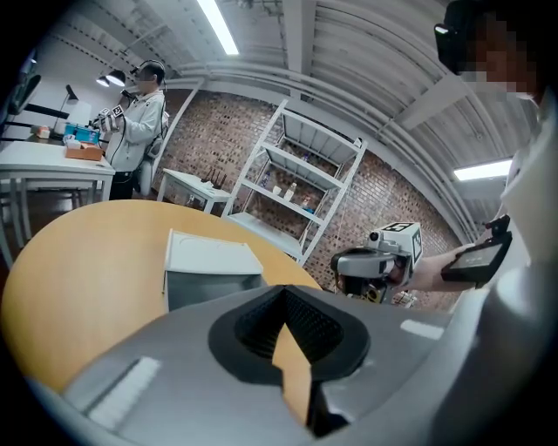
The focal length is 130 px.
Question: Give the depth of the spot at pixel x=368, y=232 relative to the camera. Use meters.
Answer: 1.881 meters.

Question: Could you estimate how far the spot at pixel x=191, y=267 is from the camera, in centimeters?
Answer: 20.3 centimeters.

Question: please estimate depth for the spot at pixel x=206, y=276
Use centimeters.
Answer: 22.2 centimeters.

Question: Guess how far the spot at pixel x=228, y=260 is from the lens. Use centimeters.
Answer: 28.5 centimeters.

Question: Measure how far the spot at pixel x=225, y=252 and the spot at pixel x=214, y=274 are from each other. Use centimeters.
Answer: 7.6 centimeters.

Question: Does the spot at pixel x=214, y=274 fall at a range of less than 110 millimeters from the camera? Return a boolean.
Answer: False

